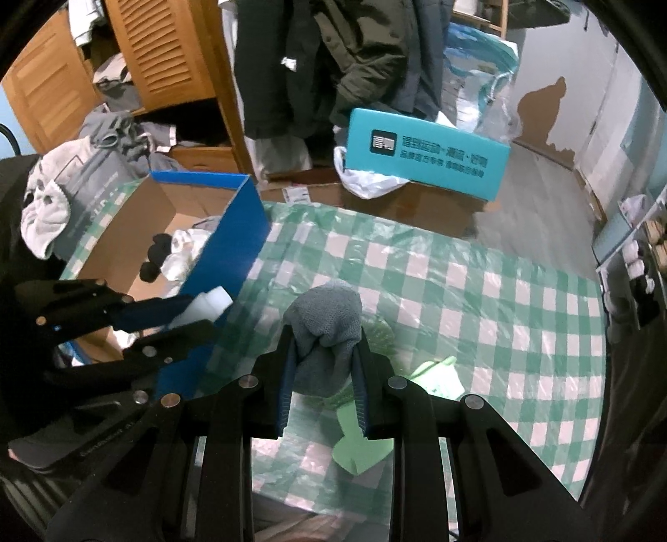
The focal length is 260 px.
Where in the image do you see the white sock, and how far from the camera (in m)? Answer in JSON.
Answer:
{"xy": [210, 304], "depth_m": 0.144}

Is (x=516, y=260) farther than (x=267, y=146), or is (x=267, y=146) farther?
(x=267, y=146)

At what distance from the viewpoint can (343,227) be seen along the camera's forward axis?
14.35 inches

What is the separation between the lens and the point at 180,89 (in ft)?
1.88

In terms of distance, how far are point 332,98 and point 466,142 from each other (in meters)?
0.33

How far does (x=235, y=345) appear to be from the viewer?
0.953 ft

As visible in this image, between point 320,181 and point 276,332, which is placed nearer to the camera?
point 276,332

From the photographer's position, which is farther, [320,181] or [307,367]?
[320,181]

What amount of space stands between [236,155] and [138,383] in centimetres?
86.6

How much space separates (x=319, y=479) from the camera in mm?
210

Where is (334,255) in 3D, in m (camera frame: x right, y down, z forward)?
(0.016, -0.019, 0.350)

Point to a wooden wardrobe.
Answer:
(158, 54)

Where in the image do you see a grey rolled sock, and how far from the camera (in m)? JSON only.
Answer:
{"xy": [327, 329], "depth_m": 0.097}

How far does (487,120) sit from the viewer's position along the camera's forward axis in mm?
387

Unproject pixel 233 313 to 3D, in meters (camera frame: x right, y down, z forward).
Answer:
(-0.116, 0.058, 0.318)

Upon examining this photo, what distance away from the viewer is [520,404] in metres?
0.23

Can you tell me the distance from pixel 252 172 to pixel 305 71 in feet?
1.72

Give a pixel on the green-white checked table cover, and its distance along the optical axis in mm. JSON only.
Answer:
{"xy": [480, 300], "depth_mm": 307}

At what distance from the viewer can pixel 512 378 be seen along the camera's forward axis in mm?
251

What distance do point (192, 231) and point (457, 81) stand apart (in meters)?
0.54

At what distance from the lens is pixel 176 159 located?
873 millimetres
